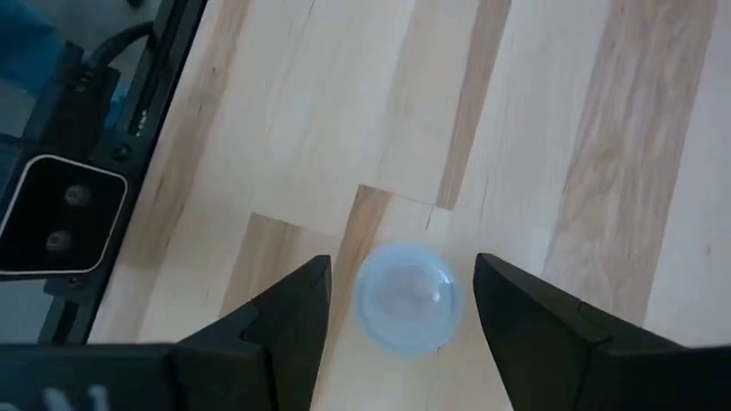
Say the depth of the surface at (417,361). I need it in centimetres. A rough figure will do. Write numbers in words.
Sixteen centimetres.
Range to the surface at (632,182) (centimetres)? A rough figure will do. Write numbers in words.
Sixteen centimetres.
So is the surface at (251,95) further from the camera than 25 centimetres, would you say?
No.
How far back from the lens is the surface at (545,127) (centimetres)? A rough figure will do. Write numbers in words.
Seventeen centimetres.
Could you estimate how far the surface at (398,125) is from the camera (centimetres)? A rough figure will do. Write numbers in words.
Seventeen centimetres.
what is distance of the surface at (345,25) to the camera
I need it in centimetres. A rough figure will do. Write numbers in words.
Eighteen centimetres.
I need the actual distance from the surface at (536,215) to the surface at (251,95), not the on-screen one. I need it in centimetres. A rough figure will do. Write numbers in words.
Fourteen centimetres.
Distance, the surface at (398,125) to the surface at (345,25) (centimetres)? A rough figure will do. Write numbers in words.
Six centimetres.
